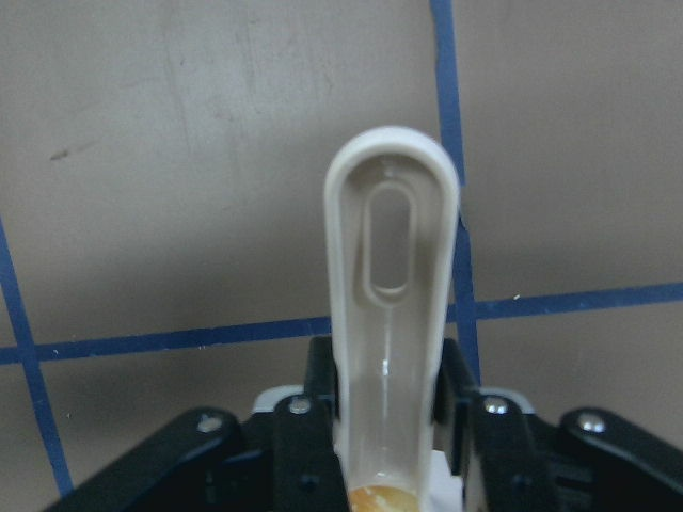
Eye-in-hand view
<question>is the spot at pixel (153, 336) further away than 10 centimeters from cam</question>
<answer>yes</answer>
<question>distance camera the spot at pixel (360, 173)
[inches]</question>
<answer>Roughly 5.0 inches from the viewpoint.</answer>
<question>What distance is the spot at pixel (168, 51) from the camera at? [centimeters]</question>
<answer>Maybe 24.6 centimeters.</answer>
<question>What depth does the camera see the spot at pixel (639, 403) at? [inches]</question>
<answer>9.9 inches.</answer>
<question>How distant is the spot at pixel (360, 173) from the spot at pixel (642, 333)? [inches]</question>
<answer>Looks like 7.9 inches.</answer>
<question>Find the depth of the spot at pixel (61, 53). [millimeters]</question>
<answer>Roughly 248 millimeters.</answer>
